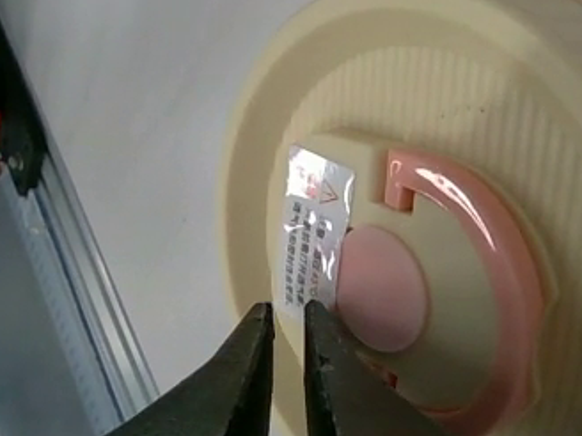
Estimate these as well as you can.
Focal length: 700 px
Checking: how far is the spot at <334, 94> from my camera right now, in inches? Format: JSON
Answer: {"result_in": 5.6}
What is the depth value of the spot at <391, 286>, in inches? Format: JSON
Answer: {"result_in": 5.1}
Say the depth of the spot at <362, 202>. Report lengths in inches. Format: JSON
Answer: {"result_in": 5.3}
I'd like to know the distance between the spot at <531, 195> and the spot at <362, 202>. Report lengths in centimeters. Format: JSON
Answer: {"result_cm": 3.5}
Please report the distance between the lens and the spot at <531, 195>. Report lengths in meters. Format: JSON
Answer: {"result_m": 0.107}
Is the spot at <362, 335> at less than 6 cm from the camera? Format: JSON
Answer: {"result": false}
